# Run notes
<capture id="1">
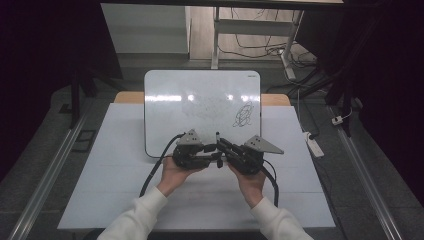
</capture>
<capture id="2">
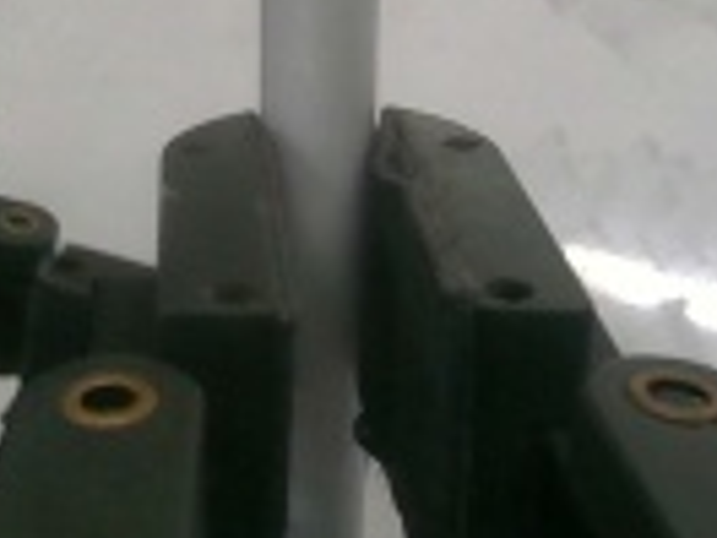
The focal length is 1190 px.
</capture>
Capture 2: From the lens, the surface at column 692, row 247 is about 22.1 cm away.
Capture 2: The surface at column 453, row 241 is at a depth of 8.4 cm.
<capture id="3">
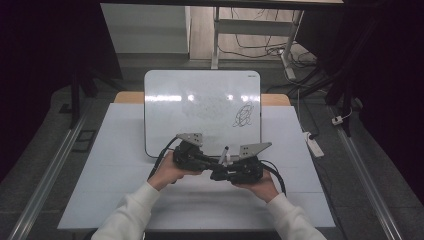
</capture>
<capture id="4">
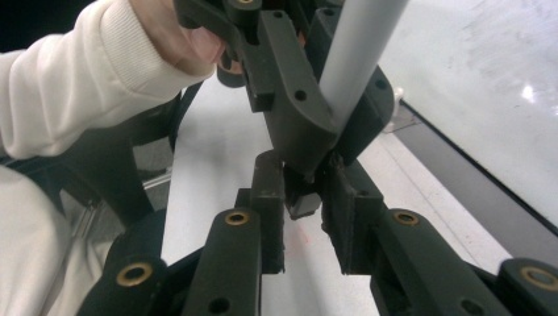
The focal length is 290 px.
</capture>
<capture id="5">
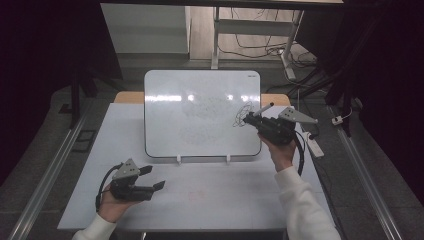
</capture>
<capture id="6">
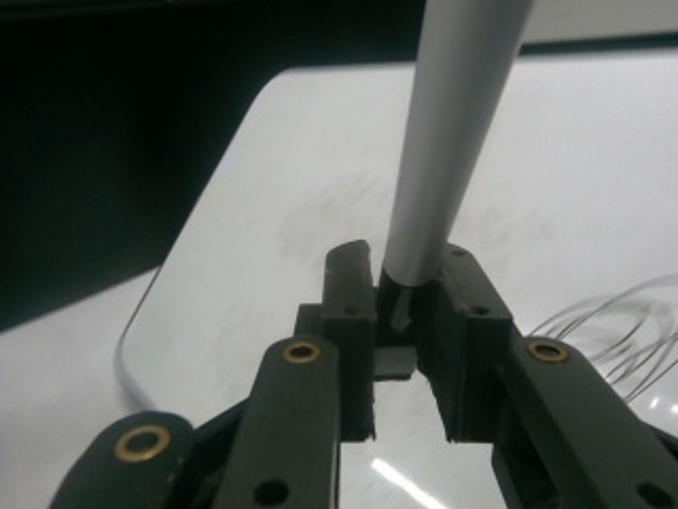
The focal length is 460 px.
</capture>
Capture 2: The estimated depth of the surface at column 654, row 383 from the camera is 7.7 cm.
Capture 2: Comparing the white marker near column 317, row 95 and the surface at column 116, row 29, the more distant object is the surface at column 116, row 29.
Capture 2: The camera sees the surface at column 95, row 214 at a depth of 30.3 cm.
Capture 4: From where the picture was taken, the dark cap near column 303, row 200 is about 10.9 cm away.
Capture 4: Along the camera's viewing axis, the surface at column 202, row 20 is 9.0 cm out.
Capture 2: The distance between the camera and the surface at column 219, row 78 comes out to 29.1 cm.
